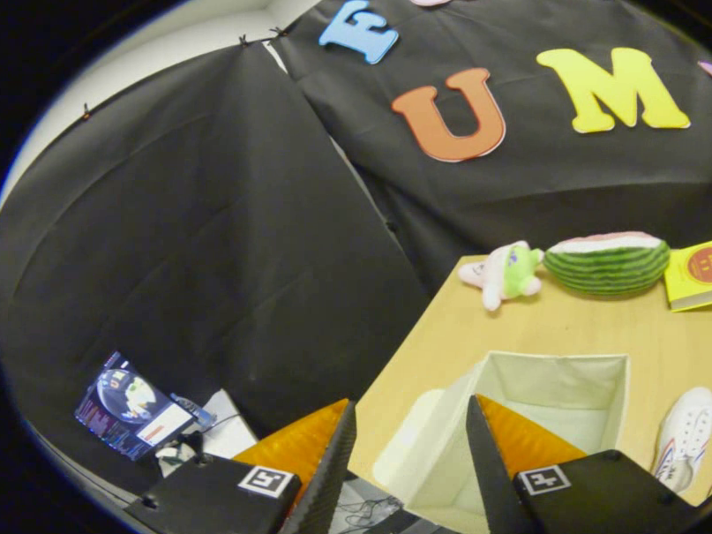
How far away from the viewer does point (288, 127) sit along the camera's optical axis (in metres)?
0.789

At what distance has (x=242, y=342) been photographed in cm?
82.9

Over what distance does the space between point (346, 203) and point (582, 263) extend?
0.723 meters

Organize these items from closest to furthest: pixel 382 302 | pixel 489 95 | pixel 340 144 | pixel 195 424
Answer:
pixel 489 95 < pixel 195 424 < pixel 340 144 < pixel 382 302

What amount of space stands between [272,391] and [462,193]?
96.8 cm

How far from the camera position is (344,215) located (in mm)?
929

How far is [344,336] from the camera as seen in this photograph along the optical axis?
0.984m

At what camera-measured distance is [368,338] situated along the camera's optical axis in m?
1.025

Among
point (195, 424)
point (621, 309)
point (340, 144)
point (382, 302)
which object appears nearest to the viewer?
point (621, 309)

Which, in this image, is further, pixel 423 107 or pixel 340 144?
pixel 340 144

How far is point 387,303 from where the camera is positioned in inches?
41.31

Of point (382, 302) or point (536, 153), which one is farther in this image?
point (382, 302)

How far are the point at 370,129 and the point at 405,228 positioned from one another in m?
0.423

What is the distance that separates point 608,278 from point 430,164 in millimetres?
604

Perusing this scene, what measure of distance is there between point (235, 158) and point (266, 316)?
562 millimetres

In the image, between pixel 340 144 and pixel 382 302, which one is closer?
pixel 340 144

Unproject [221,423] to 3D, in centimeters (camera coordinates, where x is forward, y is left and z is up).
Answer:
(68.9, 46.2, -53.6)

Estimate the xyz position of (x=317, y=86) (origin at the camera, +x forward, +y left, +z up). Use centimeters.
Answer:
(76.9, 17.3, 70.6)

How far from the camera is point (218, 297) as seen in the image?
0.779 meters

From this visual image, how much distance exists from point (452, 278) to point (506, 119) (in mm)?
583

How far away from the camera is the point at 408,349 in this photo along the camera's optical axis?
0.666 metres

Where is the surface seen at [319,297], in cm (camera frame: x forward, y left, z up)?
(92.9, 12.1, -11.1)

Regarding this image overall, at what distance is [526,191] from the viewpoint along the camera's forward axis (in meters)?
0.648
